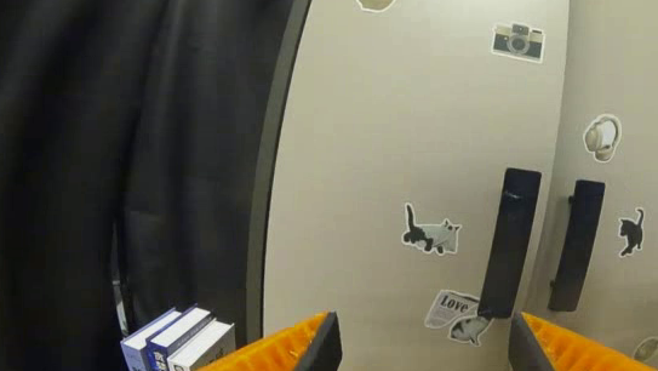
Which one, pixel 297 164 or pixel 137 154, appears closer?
pixel 297 164

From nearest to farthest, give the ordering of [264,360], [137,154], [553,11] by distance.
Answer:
1. [264,360]
2. [553,11]
3. [137,154]

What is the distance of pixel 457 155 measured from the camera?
29.0cm

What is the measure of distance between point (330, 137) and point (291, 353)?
8.78 inches

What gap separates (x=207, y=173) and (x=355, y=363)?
1.699ft

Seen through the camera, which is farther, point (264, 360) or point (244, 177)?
point (244, 177)

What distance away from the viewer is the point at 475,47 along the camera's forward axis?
280mm

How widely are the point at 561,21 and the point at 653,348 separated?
409 millimetres

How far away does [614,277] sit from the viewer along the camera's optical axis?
29.2cm

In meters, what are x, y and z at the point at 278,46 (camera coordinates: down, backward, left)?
(-0.292, -0.691, 0.108)

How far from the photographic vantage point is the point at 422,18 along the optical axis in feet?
0.961

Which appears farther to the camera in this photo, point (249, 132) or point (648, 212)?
point (249, 132)

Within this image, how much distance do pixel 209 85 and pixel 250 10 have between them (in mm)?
184

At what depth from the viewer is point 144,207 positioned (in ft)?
2.291

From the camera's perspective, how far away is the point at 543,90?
0.869 ft

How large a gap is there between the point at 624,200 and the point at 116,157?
75.8 cm

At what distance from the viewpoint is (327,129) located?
12.64 inches

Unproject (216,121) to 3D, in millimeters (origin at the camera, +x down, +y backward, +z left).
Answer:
(-131, -716, 221)

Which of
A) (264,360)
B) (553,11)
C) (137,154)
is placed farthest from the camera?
(137,154)

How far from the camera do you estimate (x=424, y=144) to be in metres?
0.297

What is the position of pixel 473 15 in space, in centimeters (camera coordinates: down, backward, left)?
(-16.3, -27.9, -11.5)

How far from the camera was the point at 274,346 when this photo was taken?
0.426ft

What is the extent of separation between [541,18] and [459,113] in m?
0.121
